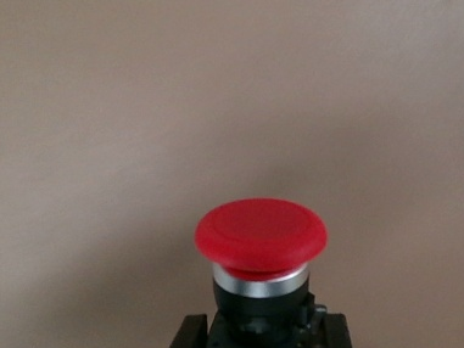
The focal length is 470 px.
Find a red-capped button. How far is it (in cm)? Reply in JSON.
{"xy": [261, 239], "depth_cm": 13.5}
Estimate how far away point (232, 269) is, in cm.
13.5
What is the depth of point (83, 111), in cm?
39.8
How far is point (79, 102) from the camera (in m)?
0.397
